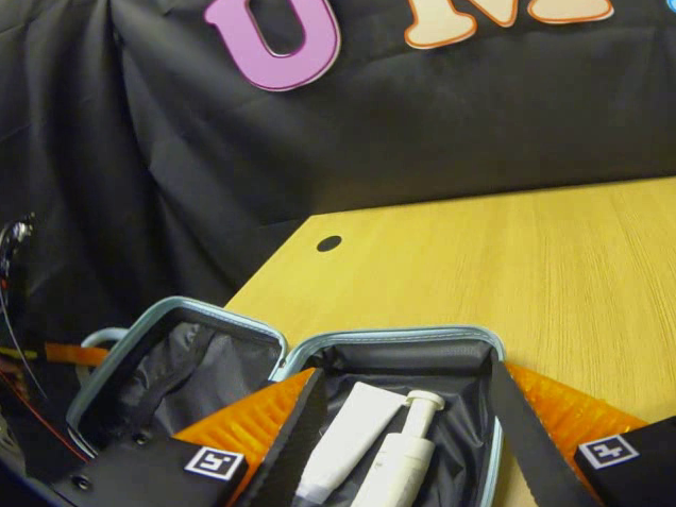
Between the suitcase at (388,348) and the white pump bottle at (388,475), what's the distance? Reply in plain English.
About 14.7 centimetres, straight-line.
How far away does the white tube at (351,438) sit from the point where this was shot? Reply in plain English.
The white tube at (351,438) sits about 30.0 centimetres away.
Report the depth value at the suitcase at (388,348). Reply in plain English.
Estimated at 32.7 centimetres.
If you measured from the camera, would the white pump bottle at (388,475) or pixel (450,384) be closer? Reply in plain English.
The nearer one is the white pump bottle at (388,475).
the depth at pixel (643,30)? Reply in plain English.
Pixel (643,30) sits about 26.3 centimetres away.
